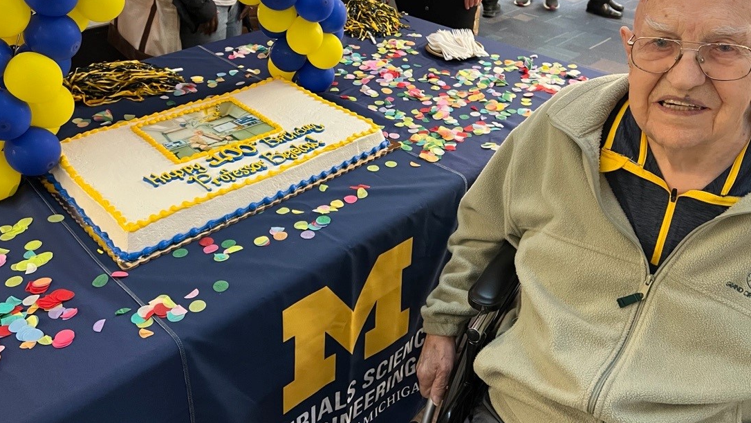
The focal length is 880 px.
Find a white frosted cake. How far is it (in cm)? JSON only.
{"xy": [206, 164], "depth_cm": 143.5}
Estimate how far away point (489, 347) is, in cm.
131.3
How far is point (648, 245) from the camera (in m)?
1.23
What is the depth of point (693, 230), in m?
1.20
